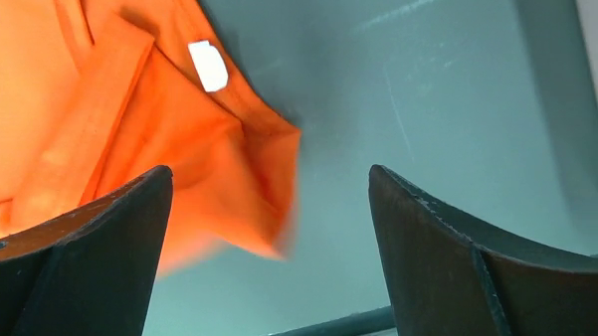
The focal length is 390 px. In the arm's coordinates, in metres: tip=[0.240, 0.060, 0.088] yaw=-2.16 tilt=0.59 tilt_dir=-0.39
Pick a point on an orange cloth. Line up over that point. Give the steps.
Orange cloth: at (84, 91)
Spot straight below the gripper: (290, 116)
Gap right in the picture ≈ -0.110 m
Gap up in the picture ≈ 0.015 m
Picture right, in the arm's axes = (cos(yaw), sin(yaw)) = (cos(-2.16), sin(-2.16)) = (-0.556, -0.831)
Picture up, in the arm's axes = (-sin(yaw), cos(yaw)) = (0.831, -0.556)
Move = gap right * picture right + gap up * picture up = -0.110 * (-0.556, -0.831) + 0.015 * (0.831, -0.556) = (0.074, 0.083) m
Target = tip + move = (0.240, 0.060) + (0.074, 0.083) = (0.314, 0.143) m
Length of the move = sqrt(0.074^2 + 0.083^2) = 0.111 m
Already lined up (within 0.02 m)? 0.111 >= 0.02, so no
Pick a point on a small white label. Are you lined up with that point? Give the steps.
Small white label: at (210, 65)
Spot straight below the gripper: (290, 116)
Gap right in the picture ≈ -0.042 m
Gap up in the picture ≈ 0.030 m
Picture right, in the arm's axes = (cos(yaw), sin(yaw)) = (cos(-2.16), sin(-2.16)) = (-0.556, -0.831)
Picture up, in the arm's axes = (-sin(yaw), cos(yaw)) = (0.831, -0.556)
Move = gap right * picture right + gap up * picture up = -0.042 * (-0.556, -0.831) + 0.030 * (0.831, -0.556) = (0.048, 0.018) m
Target = tip + move = (0.240, 0.060) + (0.048, 0.018) = (0.288, 0.078) m
Length of the move = sqrt(0.048^2 + 0.018^2) = 0.051 m
Lined up (within 0.02 m)? 0.051 >= 0.02, so no
